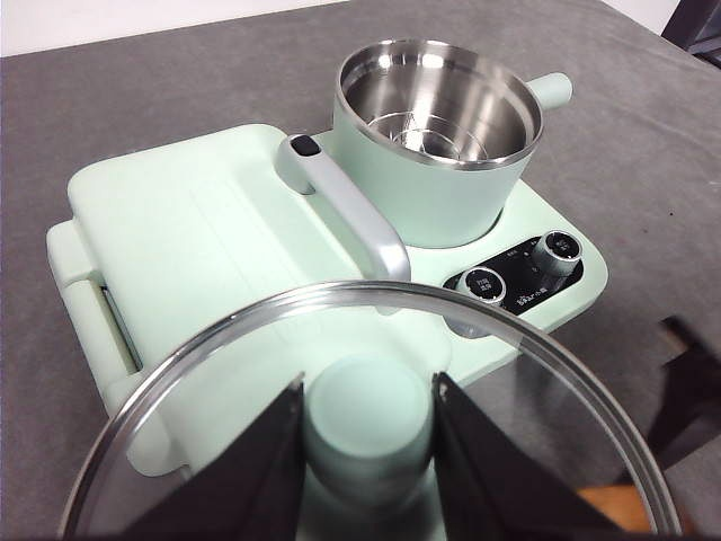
> Between the surface at <228, 338> and the open steamer located at <434, 142>, which is at greater depth?
open steamer located at <434, 142>
> How big is the depth gap between the surface at <34, 423> and the surface at <133, 473> (meters)?
0.180
> I'm wondering how far the surface at <34, 423> is from the open steamer located at <434, 142>. (Unit: meters)
0.365
> Say the depth of the surface at <367, 173>. (Unit: meters)
0.364
> Which is the closer of the two, the surface at <362, 196> or the surface at <482, 331>?
surface at <482, 331>
> How far is the surface at <240, 196> from me, looking through this camera (meters)?
0.360
